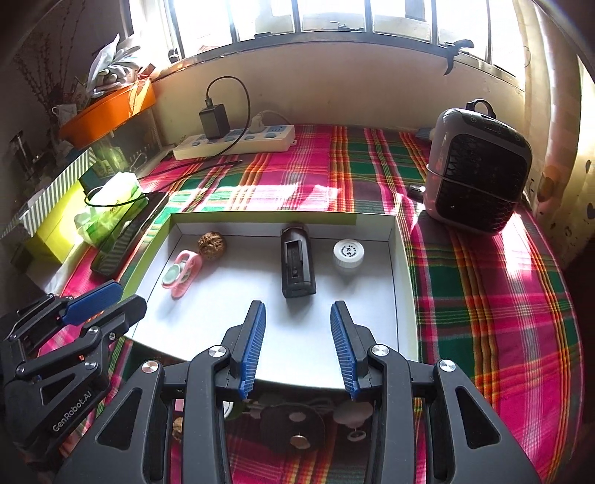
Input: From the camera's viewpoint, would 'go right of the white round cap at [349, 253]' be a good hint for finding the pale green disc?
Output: no
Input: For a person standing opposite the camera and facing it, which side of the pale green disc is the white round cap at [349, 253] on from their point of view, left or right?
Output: left
